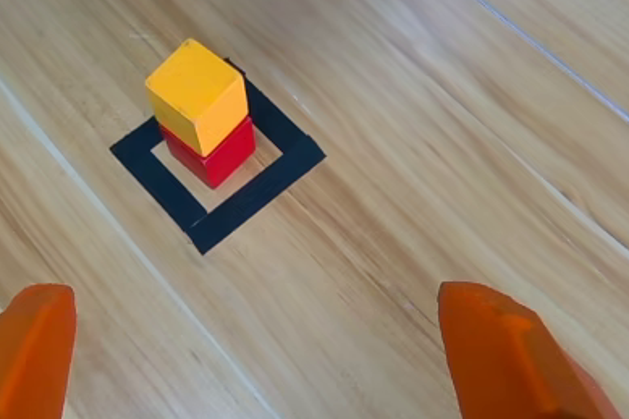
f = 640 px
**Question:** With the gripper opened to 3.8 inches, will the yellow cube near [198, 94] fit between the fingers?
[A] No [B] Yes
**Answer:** [B] Yes

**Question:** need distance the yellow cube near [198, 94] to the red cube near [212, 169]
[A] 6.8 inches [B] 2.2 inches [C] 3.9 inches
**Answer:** [B] 2.2 inches

